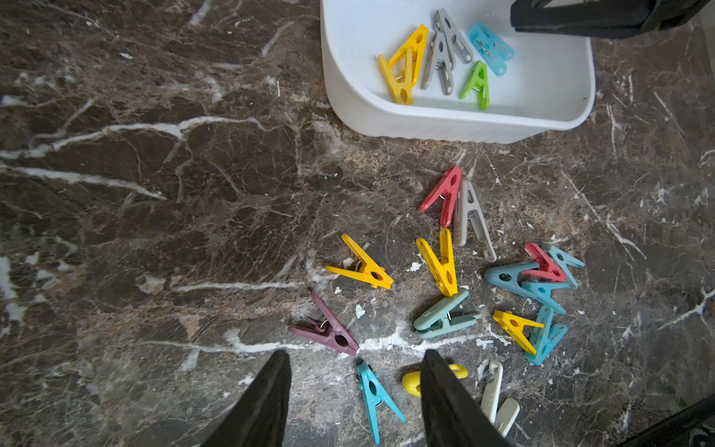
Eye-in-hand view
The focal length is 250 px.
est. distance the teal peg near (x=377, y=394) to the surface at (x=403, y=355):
3.7 cm
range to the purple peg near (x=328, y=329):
19.3 cm
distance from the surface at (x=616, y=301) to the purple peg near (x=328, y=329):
35.5 cm
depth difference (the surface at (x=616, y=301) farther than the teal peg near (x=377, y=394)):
10.8 cm
